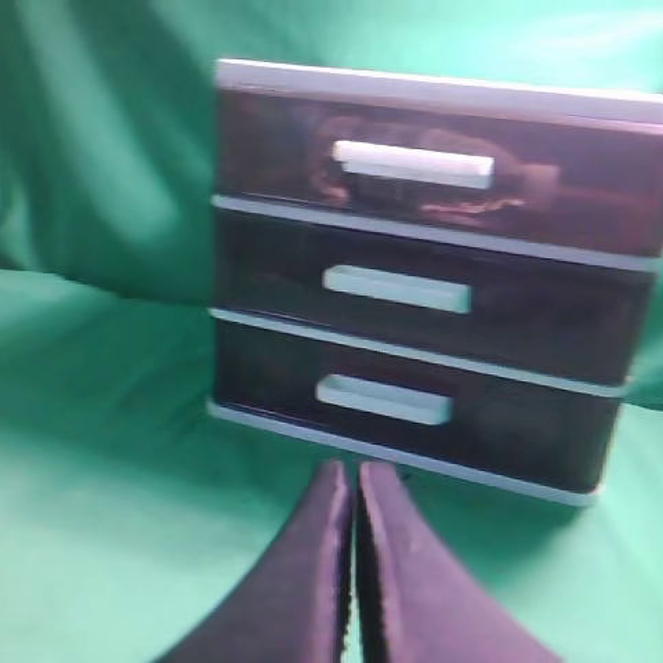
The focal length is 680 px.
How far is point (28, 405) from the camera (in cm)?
58.1
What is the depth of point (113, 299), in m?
0.824
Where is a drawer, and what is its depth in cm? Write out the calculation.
Pixel: (572, 173)
Edge pixels: (448, 225), (460, 82)
Span in pixels = √((460 − 448)² + (225 − 82)²) = 144 px
Actual span ≈ 9.1 cm
Depth = focal length × actual span / span in pixels = 680 × 9.1 / 144 = 43.0 cm
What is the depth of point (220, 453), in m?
0.529
